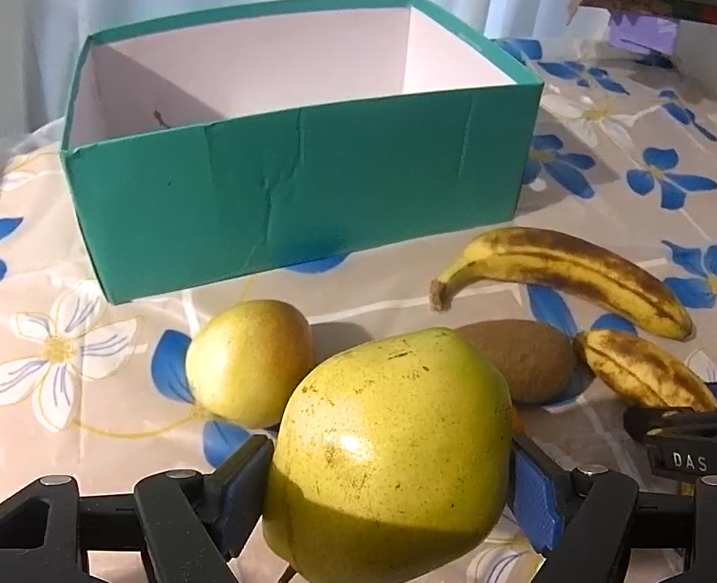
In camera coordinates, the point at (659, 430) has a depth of 21 centimeters.
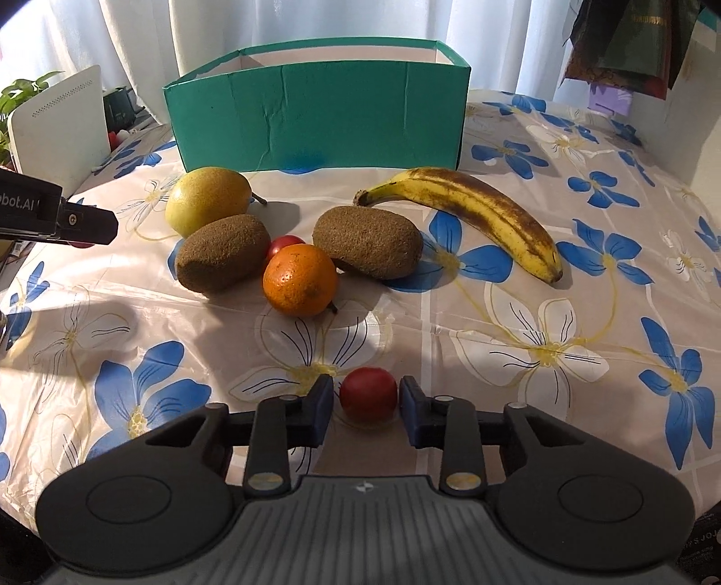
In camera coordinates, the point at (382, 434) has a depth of 15 centimeters.
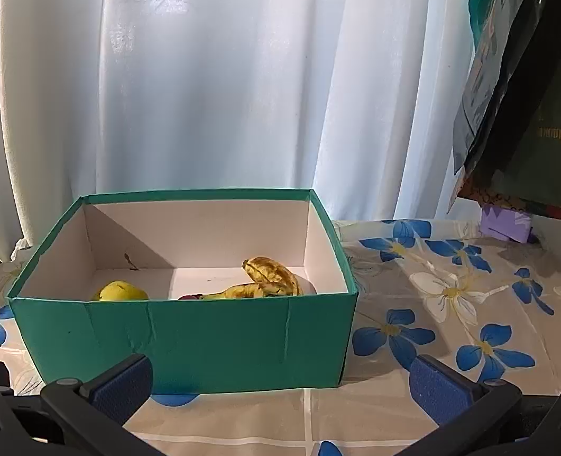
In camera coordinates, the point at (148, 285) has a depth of 46 centimeters.
